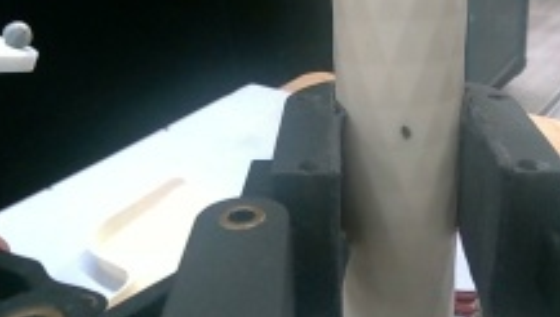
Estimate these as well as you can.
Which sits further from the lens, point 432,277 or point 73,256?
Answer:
point 73,256
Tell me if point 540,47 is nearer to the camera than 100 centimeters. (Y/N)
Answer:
N
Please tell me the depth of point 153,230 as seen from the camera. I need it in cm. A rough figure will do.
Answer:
about 42 centimeters
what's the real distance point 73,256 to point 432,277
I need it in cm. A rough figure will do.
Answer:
about 37 centimeters
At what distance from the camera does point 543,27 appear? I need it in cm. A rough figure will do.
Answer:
about 258 centimeters
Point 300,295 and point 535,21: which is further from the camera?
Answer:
point 535,21
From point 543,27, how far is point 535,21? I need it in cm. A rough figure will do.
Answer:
about 10 centimeters
